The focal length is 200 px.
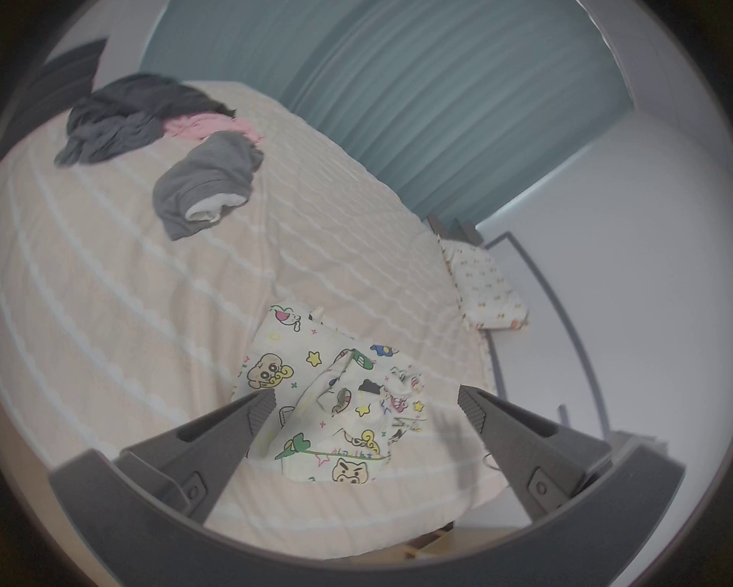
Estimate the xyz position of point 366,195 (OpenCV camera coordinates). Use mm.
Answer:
(7, -423, 804)

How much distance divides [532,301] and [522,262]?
0.31 m

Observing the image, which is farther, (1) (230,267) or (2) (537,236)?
(2) (537,236)

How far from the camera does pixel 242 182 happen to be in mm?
298

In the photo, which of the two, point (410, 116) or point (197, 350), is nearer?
point (197, 350)

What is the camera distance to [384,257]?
23.98 inches

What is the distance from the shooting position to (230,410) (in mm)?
60

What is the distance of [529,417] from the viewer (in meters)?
0.05

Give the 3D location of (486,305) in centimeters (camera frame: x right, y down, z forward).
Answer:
(59.9, 5.6, 88.6)

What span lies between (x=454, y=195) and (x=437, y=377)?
1.48 meters

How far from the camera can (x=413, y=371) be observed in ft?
1.20

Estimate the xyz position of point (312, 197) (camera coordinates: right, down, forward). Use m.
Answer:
(-0.146, -0.271, 0.511)

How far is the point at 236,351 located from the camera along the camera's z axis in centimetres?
21.9

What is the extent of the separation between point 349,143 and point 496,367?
167.5 centimetres

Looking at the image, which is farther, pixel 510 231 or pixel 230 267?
pixel 510 231

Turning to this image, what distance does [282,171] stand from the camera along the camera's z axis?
47.7 cm

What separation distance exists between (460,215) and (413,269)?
120.8cm

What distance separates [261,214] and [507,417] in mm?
435

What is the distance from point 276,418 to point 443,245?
4.260 feet

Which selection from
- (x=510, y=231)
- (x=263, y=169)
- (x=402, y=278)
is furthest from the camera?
(x=510, y=231)

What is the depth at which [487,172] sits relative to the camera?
1.22m

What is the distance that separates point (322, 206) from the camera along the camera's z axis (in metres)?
0.52

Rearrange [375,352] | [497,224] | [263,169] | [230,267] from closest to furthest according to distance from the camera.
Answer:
[230,267] → [375,352] → [263,169] → [497,224]
